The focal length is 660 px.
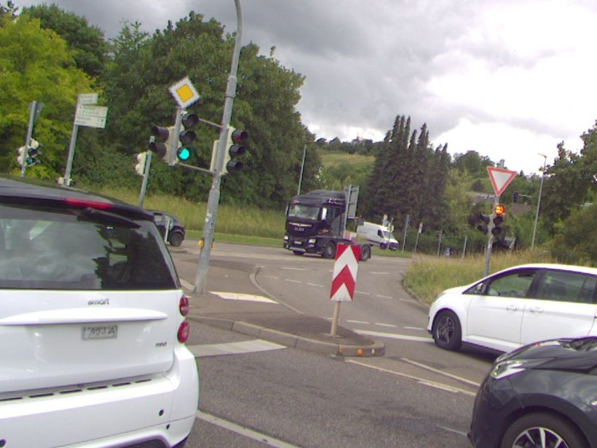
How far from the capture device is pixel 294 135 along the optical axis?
73.4 metres

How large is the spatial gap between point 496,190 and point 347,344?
10.1 metres

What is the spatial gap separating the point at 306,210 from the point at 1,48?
27956mm

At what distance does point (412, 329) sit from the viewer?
13248 millimetres

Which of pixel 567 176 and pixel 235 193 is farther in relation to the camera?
pixel 235 193

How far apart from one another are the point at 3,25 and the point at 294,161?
25.2 meters

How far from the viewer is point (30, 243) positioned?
3.53 metres

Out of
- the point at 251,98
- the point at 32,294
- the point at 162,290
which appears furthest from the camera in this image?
the point at 251,98

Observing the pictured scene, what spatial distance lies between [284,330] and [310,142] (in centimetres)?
6582

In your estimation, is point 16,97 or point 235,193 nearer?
point 16,97

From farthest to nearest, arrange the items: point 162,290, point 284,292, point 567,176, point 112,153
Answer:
point 112,153
point 567,176
point 284,292
point 162,290

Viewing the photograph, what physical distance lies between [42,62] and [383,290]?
38.9m

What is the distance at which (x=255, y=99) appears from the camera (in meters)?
61.3

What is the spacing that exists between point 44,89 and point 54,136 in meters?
3.19

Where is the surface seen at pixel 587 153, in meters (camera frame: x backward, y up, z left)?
(-42.64, 4.54, -19.41)

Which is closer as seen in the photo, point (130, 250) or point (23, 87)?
point (130, 250)

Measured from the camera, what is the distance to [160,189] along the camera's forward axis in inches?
2215

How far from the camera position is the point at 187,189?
58.3m

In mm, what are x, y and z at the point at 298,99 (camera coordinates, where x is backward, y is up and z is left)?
(-65264, 11570, -162)

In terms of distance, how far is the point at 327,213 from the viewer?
37.4 m

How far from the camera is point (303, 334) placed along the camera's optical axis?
8836 millimetres

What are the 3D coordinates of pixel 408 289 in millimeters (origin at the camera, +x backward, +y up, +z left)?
(-22682, -2189, -3835)

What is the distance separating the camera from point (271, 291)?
15.8 metres
